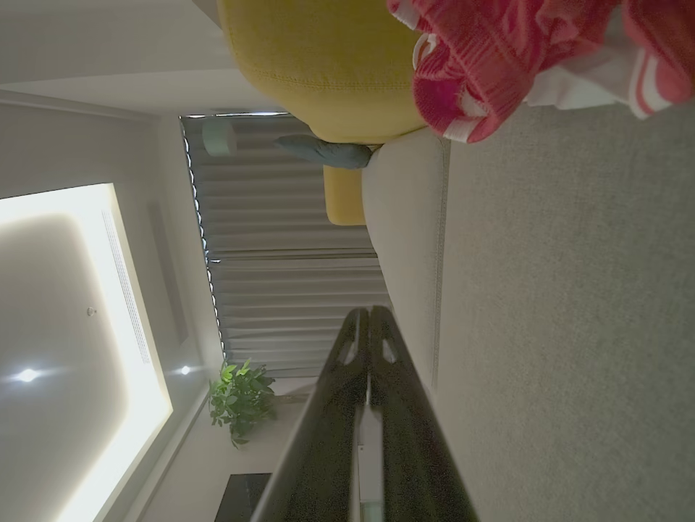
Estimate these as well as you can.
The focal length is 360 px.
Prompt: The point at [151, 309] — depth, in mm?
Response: 3488 mm

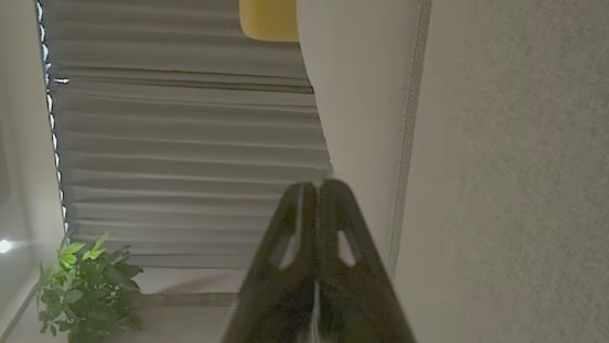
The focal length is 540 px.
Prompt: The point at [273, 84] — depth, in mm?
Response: 3953 mm

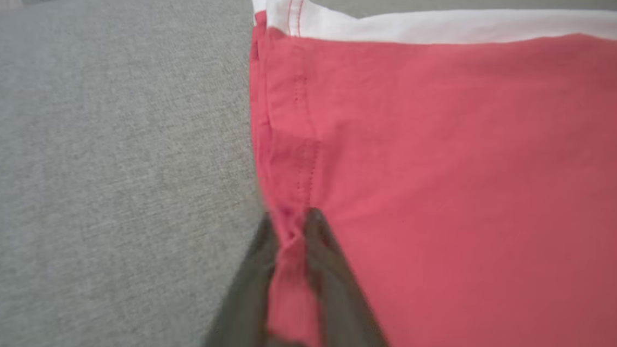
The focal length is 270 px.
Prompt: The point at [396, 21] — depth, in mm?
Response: 170 mm

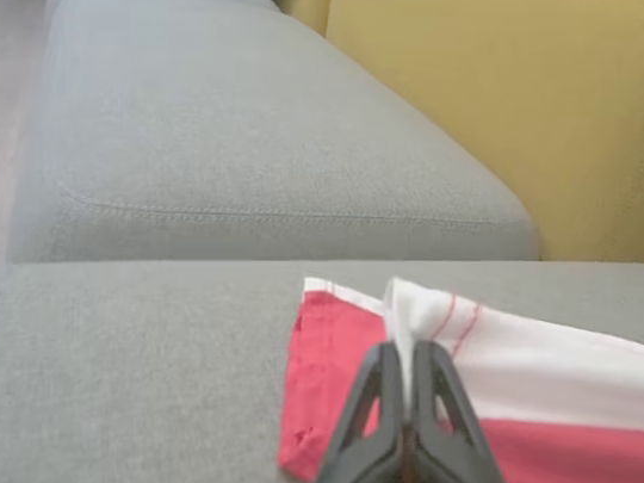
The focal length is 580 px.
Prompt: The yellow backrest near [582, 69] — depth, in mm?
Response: 704 mm

